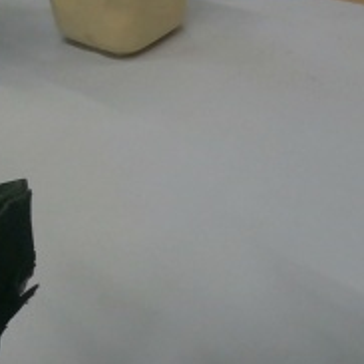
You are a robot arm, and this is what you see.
- distance from camera to the spot at <132, 251>? Give it in centimeters. Tell me briefly.
- About 18.4cm from the camera.
- Work out how far the spot at <279, 21> is from the camera's viewpoint. Give it in centimeters. Tell me briefly.
- Estimated at 35.2cm.
- Depth comparison between the spot at <279, 311> and the spot at <186, 15>: which is farther? Answer in a sentence.
- The farther one is the spot at <186, 15>.
- Depth estimate for the spot at <283, 195>, please. Give it in centimeters. Tell me briefly.
- Roughly 20.6cm from the viewpoint.
- Tell me the distance from the viewpoint to the spot at <124, 5>. Give it in centimeters. Answer in a sentence.
- Its depth is about 28.0cm.
